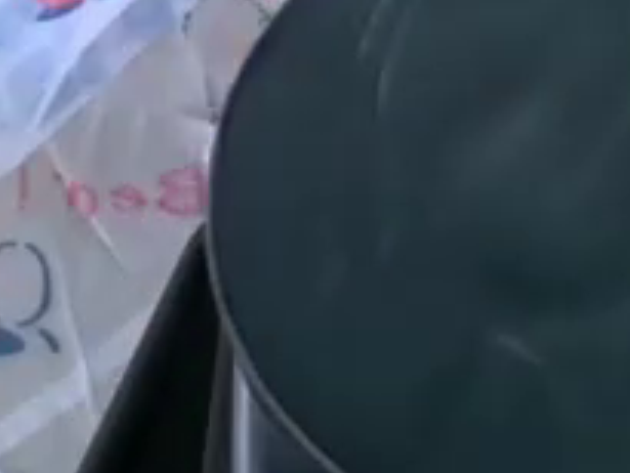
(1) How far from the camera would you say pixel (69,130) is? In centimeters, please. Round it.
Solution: 31 centimeters
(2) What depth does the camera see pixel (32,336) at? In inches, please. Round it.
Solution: 12 inches
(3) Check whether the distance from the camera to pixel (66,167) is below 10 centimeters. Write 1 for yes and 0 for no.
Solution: 0
